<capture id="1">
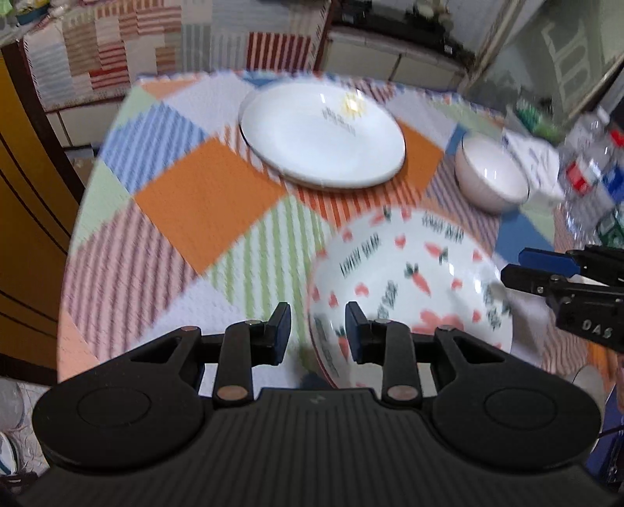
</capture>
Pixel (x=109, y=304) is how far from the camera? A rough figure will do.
approximately 8 inches
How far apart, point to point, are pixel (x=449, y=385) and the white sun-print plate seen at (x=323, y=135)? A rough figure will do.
approximately 13 inches
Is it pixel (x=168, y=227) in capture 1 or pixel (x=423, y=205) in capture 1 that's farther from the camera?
pixel (x=423, y=205) in capture 1
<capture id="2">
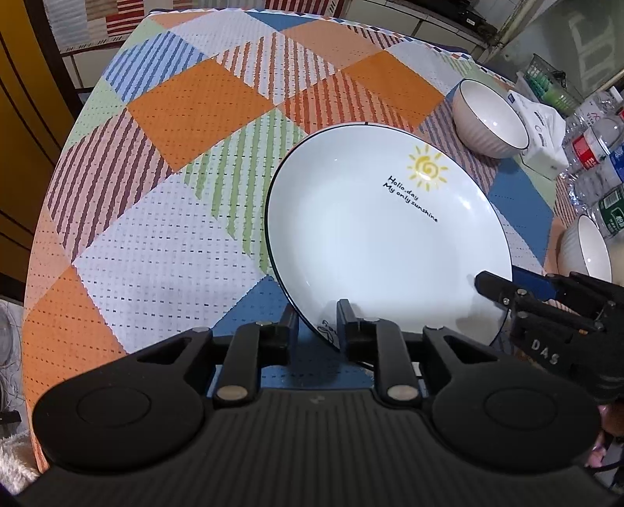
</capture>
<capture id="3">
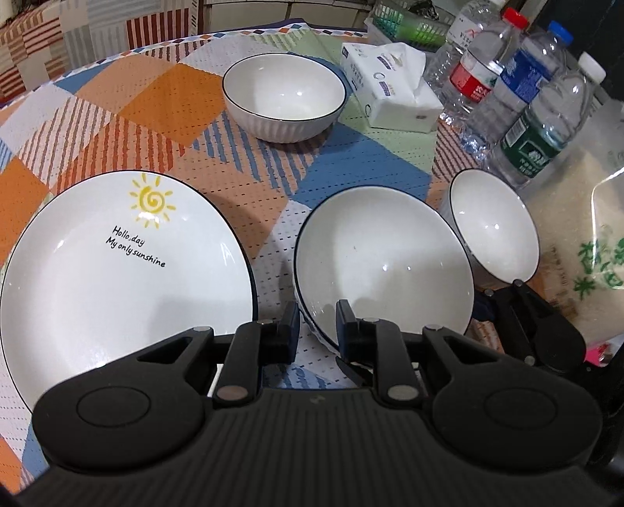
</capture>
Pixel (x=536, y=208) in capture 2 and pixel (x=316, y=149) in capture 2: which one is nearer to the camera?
pixel (x=316, y=149) in capture 2
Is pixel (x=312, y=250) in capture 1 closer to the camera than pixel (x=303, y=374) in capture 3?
no
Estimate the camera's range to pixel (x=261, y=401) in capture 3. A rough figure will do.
approximately 2 inches
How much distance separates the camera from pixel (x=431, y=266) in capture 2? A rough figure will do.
approximately 8 inches
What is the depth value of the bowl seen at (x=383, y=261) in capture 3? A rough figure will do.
approximately 8 inches
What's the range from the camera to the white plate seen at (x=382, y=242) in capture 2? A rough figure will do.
approximately 8 inches
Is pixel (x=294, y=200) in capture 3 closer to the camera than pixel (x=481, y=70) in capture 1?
yes
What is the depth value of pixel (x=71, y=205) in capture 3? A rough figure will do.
approximately 6 inches
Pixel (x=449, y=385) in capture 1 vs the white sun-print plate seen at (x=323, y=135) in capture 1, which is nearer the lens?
pixel (x=449, y=385) in capture 1
